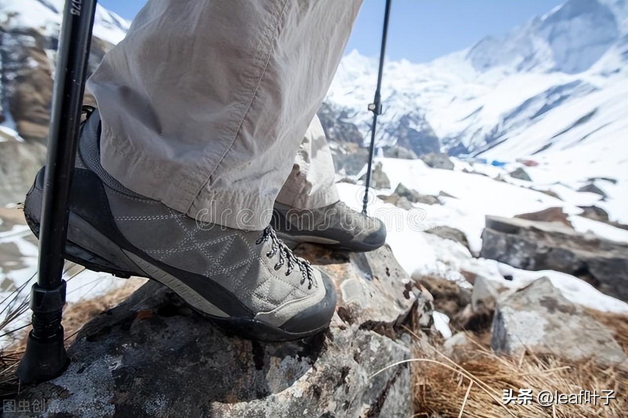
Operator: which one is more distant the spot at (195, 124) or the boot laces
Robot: The boot laces
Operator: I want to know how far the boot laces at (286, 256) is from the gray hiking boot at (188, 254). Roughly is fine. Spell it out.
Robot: Eleven centimetres
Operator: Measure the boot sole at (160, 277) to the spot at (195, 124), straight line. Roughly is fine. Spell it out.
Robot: Fifteen centimetres
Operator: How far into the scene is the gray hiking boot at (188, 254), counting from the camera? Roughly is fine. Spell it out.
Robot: Thirty-three centimetres
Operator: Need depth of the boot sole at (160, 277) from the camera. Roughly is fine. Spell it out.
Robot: Thirty-four centimetres
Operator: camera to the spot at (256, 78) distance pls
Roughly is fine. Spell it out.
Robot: Twenty-seven centimetres
